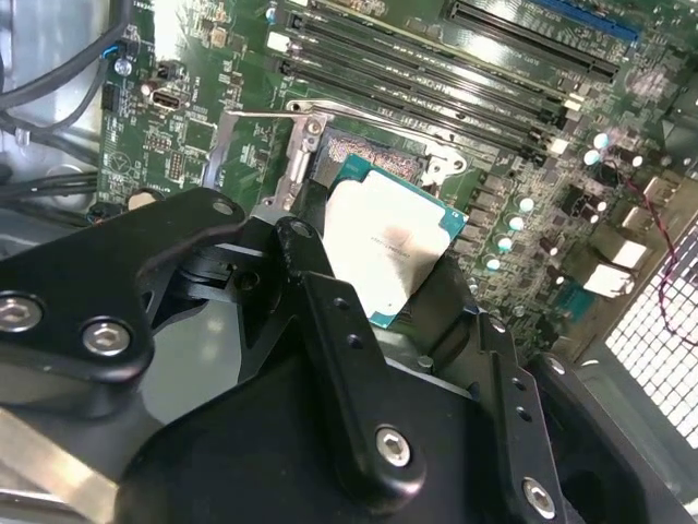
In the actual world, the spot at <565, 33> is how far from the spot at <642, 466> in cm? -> 20.5 centimeters.
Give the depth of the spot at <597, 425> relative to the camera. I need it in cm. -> 9.4 centimeters.
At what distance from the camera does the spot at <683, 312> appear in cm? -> 21.3 centimeters.
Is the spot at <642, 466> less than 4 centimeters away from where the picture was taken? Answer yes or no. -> No.
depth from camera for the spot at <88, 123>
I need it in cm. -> 24.3 centimeters.
